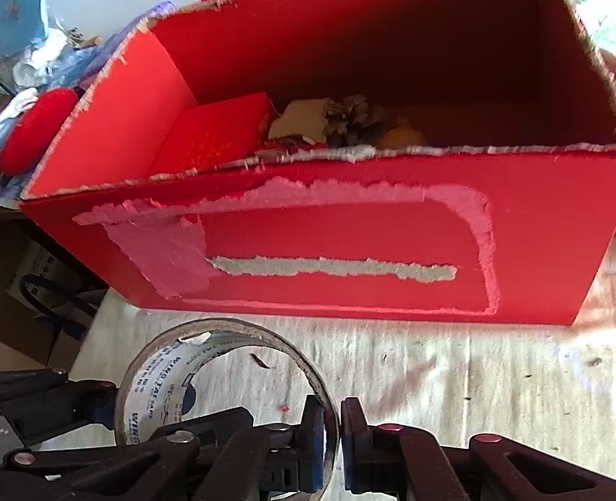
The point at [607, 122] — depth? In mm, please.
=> The range from the camera to the point at [607, 122] is 139 mm.
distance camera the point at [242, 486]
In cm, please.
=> The point at [242, 486] is at a depth of 6.6 cm.
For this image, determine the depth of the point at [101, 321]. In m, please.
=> The depth of the point at [101, 321] is 0.326 m.
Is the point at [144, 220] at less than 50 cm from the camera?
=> Yes
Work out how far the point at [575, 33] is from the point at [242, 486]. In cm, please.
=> The segment joining the point at [575, 33] and the point at [242, 486] has a length of 22.0 cm.
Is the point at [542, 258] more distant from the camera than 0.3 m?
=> No
